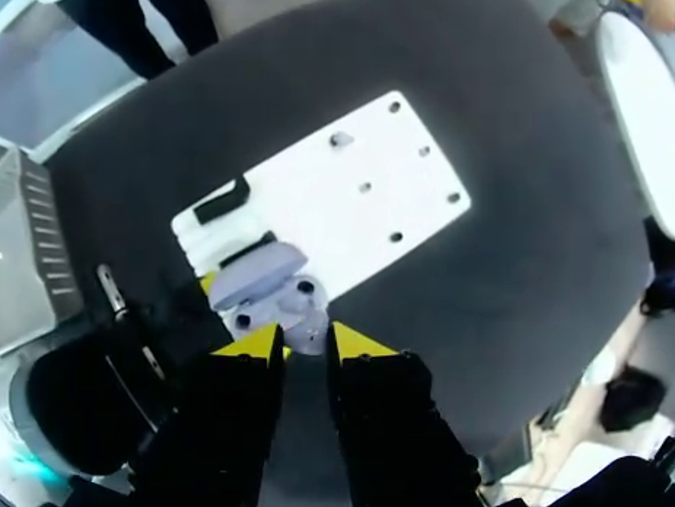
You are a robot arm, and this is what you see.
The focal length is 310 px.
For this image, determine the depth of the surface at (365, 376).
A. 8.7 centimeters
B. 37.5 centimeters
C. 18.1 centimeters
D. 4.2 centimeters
A

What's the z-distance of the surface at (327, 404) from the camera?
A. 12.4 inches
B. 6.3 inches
A

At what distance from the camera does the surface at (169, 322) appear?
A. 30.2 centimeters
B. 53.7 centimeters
A

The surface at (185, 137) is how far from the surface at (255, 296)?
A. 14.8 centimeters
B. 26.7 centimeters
B

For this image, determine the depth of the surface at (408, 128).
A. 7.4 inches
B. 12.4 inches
B

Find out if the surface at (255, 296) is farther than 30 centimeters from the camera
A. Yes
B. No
B

